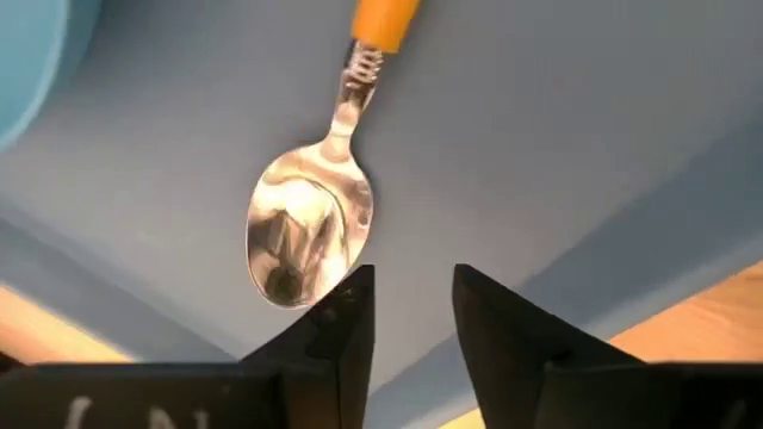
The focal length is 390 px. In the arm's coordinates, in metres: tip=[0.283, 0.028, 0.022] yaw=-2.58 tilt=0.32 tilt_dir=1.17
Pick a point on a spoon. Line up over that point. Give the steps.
Spoon: pixel (311, 204)
Going straight down, the gripper lands at: (439, 221)
Gap right in the picture ≈ -0.041 m
Gap up in the picture ≈ 0.009 m
Picture right, in the arm's axes = (cos(yaw), sin(yaw)) = (cos(-2.58), sin(-2.58)) = (-0.846, -0.533)
Picture up, in the arm's axes = (-sin(yaw), cos(yaw)) = (0.533, -0.846)
Move = gap right * picture right + gap up * picture up = -0.041 * (-0.846, -0.533) + 0.009 * (0.533, -0.846) = (0.039, 0.014) m
Goal = tip + move = (0.283, 0.028) + (0.039, 0.014) = (0.322, 0.042) m
Length of the move = sqrt(0.039^2 + 0.014^2) = 0.041 m
Lined up already (within 0.02 m)? 0.041 >= 0.02, so no
